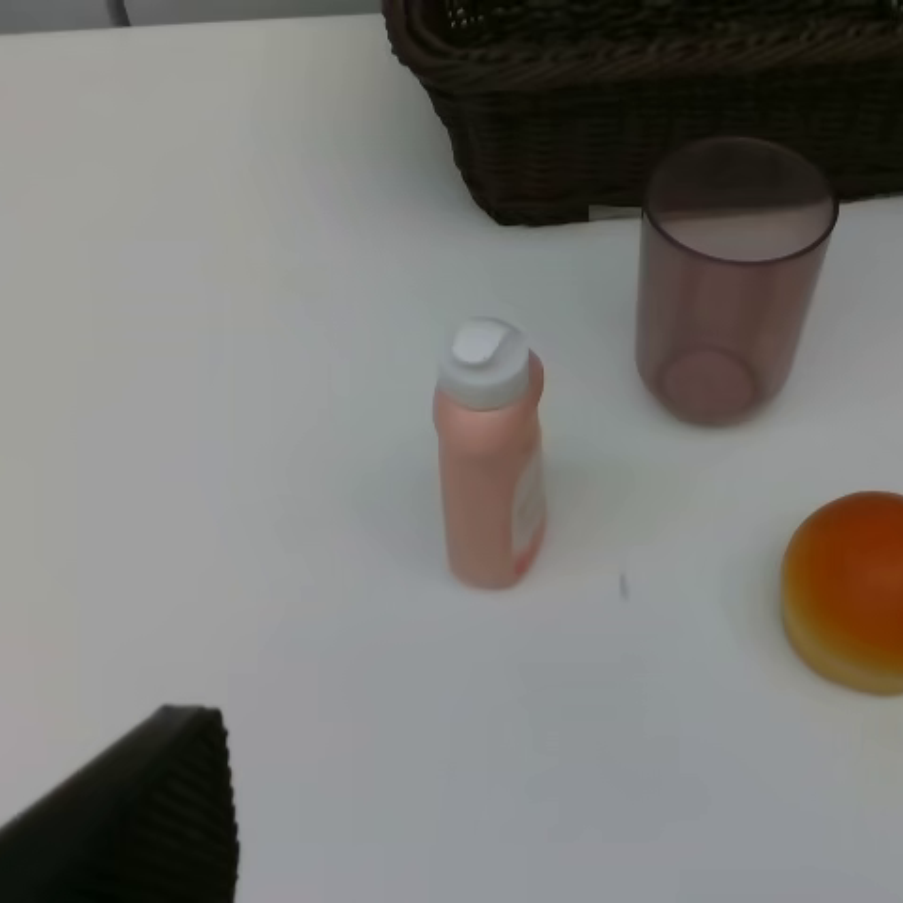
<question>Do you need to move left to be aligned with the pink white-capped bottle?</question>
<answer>yep</answer>
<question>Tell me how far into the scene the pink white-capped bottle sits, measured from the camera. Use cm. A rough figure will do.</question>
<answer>35</answer>
